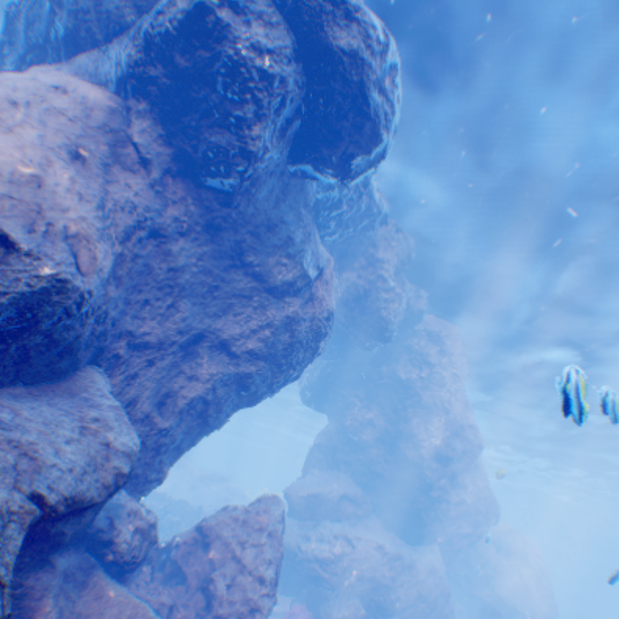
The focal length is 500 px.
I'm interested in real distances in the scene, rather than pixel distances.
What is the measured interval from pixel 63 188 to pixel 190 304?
301 centimetres

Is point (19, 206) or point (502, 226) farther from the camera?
point (502, 226)

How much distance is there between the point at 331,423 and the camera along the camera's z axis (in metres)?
22.6

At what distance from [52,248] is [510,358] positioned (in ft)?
70.2

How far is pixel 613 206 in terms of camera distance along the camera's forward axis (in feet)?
42.3

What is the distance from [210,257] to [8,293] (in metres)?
4.08

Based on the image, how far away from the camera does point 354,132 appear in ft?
27.3

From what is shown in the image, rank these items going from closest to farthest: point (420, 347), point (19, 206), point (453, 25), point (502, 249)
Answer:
point (19, 206)
point (453, 25)
point (502, 249)
point (420, 347)

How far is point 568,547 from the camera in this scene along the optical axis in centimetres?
4768

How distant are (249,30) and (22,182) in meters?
3.55

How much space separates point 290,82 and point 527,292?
513 inches

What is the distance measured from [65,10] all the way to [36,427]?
6.68m

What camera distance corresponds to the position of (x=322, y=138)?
27.4ft

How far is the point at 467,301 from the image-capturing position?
1943 centimetres

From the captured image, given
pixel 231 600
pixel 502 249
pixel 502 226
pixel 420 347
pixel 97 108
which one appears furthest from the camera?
pixel 420 347

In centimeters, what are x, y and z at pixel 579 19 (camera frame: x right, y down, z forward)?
(478, -503, 944)

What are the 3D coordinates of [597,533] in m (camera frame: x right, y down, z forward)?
(29.49, 22.95, 47.71)

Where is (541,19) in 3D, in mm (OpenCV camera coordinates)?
(4199, -5133, 9651)

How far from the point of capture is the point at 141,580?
8370 millimetres

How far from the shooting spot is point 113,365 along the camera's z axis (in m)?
7.21

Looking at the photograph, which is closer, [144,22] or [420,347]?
[144,22]

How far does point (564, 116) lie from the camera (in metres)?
11.2

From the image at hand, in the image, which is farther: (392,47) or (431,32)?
(431,32)
